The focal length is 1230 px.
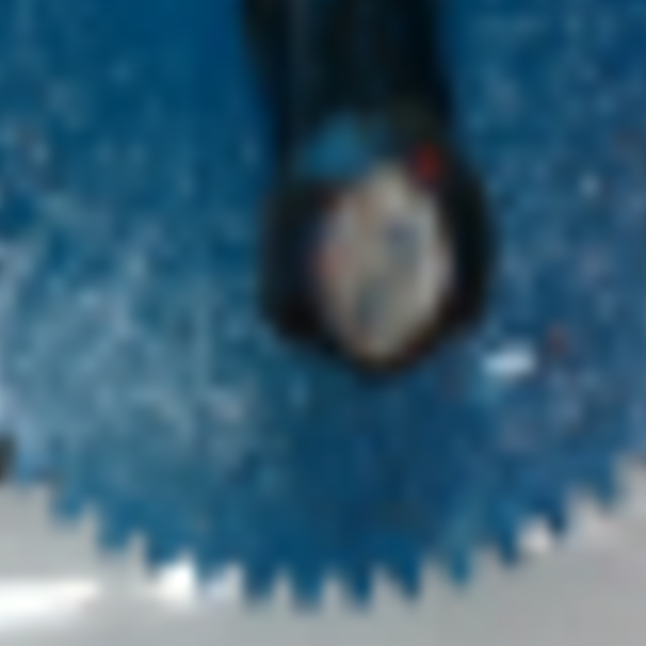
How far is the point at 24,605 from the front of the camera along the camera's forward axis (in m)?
0.319

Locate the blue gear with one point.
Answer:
(298, 72)

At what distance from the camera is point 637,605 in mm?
331

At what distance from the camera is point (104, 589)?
0.323 meters

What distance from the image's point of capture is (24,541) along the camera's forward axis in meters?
0.325
